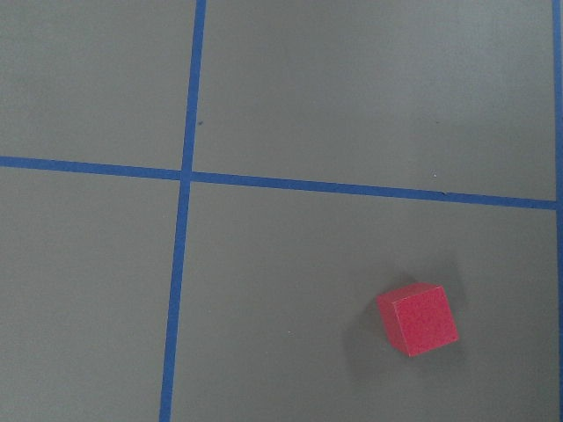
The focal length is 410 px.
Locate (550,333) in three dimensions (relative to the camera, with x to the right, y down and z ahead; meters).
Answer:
(0.280, 0.126, 0.424)

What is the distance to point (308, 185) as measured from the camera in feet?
1.351

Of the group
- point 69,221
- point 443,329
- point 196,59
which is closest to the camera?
point 443,329

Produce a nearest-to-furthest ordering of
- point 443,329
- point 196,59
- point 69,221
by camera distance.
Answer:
point 443,329
point 69,221
point 196,59

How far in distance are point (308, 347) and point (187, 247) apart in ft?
0.499

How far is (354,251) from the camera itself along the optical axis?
1.347 feet

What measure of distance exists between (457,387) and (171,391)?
0.923 ft

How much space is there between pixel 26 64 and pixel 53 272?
20.2 cm

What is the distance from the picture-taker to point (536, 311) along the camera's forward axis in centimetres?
42.5

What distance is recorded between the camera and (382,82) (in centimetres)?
43.0

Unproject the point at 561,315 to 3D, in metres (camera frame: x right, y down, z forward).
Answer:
(0.294, 0.108, 0.427)

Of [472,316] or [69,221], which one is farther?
[472,316]

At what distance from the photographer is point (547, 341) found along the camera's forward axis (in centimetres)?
42.3

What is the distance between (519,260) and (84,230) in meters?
0.439

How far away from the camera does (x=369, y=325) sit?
0.406 meters

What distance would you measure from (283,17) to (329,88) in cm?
8.9

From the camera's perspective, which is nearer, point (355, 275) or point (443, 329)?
point (443, 329)

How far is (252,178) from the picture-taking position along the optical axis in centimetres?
40.7

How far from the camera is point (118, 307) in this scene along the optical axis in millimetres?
382

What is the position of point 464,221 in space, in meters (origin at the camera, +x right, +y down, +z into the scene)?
(0.190, 0.010, 0.426)

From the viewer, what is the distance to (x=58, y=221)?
1.257ft

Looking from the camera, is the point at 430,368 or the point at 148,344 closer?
the point at 148,344

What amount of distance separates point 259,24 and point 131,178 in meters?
0.205
